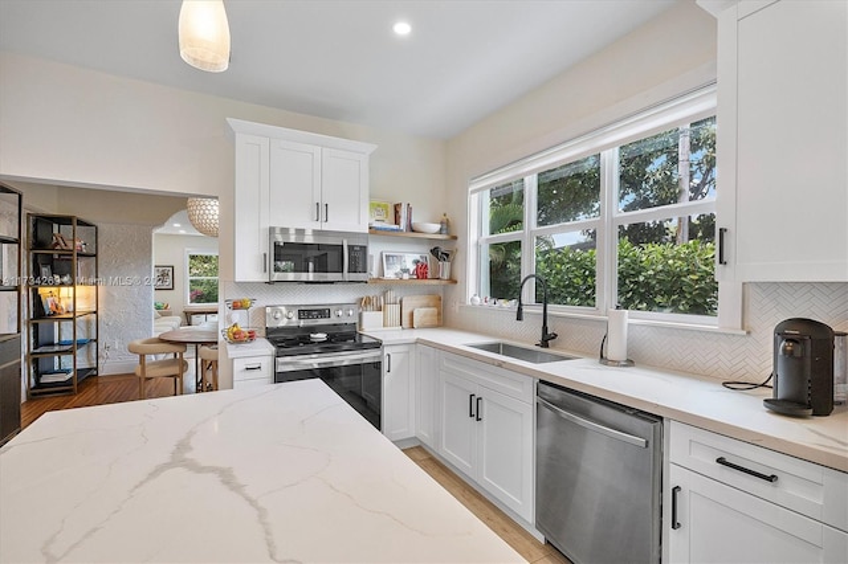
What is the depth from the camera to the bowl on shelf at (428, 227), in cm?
359.0
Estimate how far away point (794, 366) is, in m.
1.279
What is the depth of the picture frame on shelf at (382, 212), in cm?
359.6
